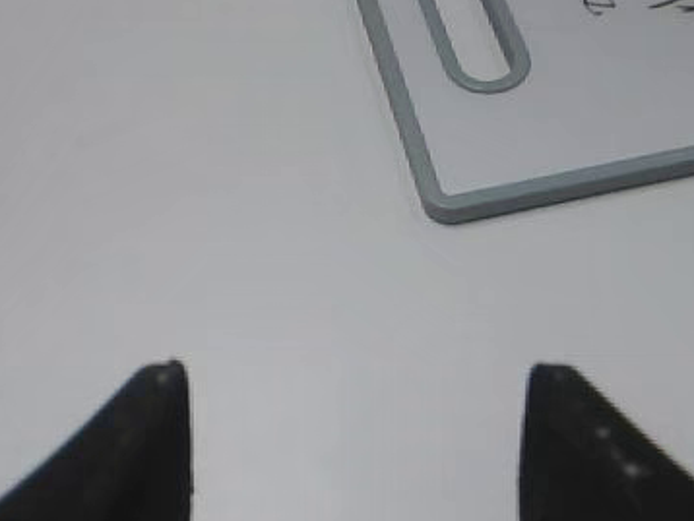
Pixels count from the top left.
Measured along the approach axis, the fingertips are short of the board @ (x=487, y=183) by 27.4 cm.
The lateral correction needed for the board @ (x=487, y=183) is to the right.
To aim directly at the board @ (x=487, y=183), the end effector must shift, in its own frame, down.
